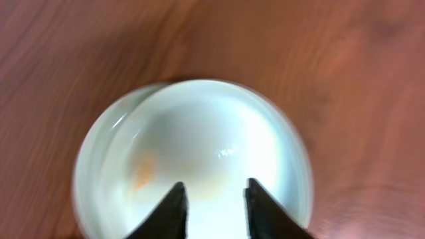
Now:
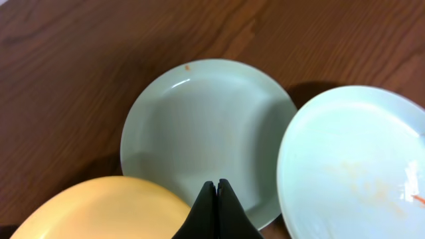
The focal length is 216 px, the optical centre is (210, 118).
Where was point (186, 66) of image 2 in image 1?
[121, 101]
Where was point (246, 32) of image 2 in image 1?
[177, 45]
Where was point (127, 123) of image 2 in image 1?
[77, 173]
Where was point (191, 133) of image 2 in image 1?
[141, 167]
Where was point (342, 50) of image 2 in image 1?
[276, 42]
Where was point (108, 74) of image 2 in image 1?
[52, 124]
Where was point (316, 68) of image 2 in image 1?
[253, 69]
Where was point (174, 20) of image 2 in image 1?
[105, 50]
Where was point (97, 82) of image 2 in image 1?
[44, 134]
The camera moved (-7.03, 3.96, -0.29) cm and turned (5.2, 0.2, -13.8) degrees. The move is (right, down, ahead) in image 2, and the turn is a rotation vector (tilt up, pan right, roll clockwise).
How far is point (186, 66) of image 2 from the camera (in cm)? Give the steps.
In image 1: (121, 101)
Lens distortion: small
With the camera's turn undone = (121, 101) rotated by (-5.2, -0.2, 13.8) degrees = (125, 100)
Parallax in x = 125 - 186 = -61 px
Pixels from centre = 125 - 210 = -85 px
Depth = (focal length * move right - pixels from centre * move ahead) / parallax = (216 * (-7.03) - (-85) * (-0.29)) / (-61) = (-1518.48 - 24.65) / (-61) = -1543.13 / (-61) = 25.3 cm
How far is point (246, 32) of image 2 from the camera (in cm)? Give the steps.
In image 1: (177, 45)
Lens distortion: small
With the camera's turn undone = (177, 45) rotated by (-5.2, -0.2, 13.8) degrees = (193, 60)
Parallax in x = 193 - 246 = -53 px
Pixels from centre = 193 - 210 = -17 px
Depth = (focal length * move right - pixels from centre * move ahead) / parallax = (216 * (-7.03) - (-17) * (-0.29)) / (-53) = (-1518.48 - 4.93) / (-53) = -1523.41 / (-53) = 28.7 cm
